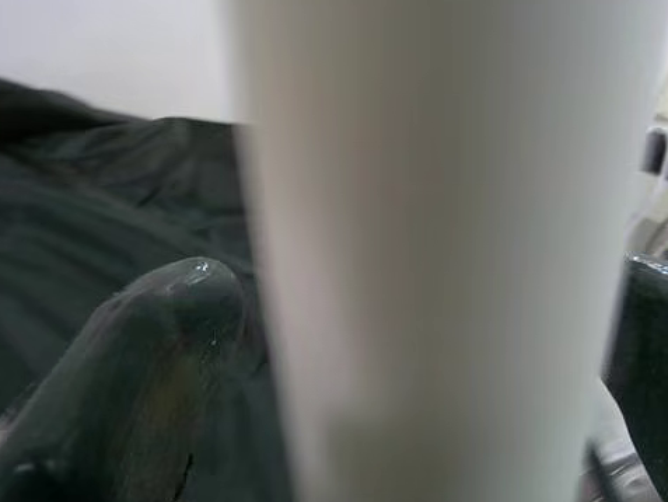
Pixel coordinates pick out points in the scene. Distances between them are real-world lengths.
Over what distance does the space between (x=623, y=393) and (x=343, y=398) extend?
0.136ft

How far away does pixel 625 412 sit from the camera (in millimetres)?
82

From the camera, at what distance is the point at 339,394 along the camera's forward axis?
7.7 cm

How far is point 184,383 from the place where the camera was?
0.076 metres

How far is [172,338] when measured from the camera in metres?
0.074

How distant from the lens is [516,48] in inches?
2.37

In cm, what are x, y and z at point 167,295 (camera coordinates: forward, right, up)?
(7.9, -2.3, -0.6)

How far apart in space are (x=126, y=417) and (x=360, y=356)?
1.10 inches

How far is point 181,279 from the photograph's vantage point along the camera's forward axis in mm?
85

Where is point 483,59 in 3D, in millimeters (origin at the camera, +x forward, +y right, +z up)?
(60, 16, 21)

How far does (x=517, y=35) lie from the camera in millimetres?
60

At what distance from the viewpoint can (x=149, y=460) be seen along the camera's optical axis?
68mm

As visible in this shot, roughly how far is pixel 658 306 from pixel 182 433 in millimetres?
66

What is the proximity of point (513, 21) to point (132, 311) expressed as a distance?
57 millimetres

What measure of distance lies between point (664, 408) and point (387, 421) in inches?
1.46

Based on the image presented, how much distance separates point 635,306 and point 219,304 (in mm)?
59

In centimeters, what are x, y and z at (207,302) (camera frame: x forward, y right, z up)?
(8.3, -1.8, -0.7)

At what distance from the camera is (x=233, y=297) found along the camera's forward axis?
0.288ft
